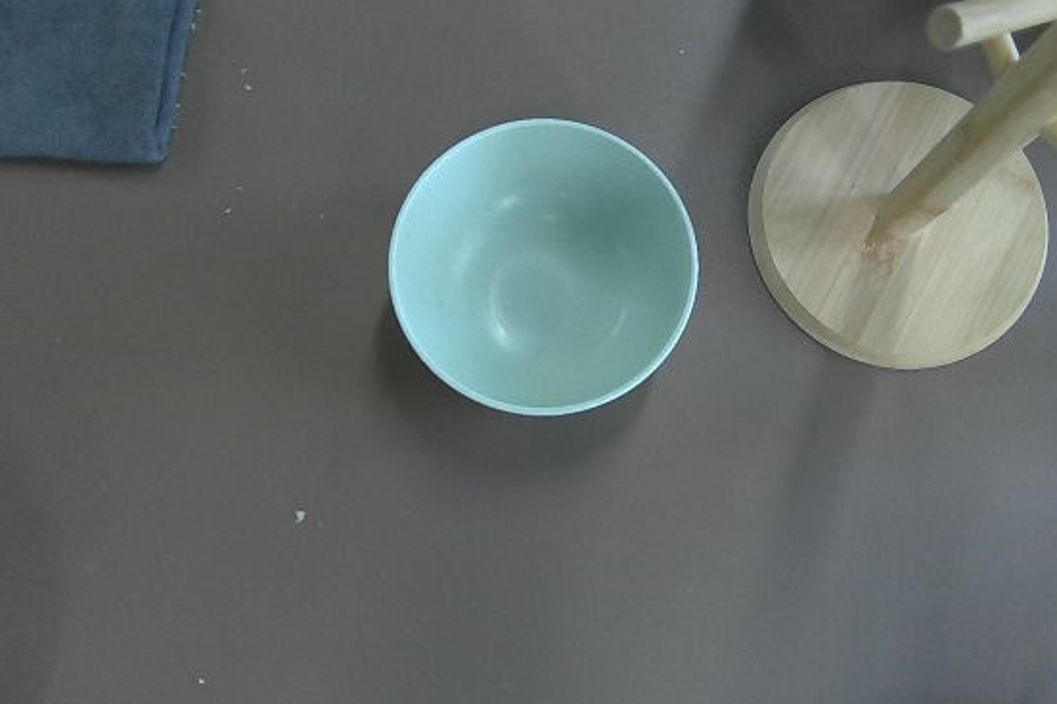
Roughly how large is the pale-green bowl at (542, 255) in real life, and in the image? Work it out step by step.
Real span ~ 13.4 cm
Opposite edges: (389, 266), (697, 266)
Span in the image = 697 - 389 = 308 px
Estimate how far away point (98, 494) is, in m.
0.413
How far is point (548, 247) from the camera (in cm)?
43.1
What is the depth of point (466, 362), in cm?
39.6
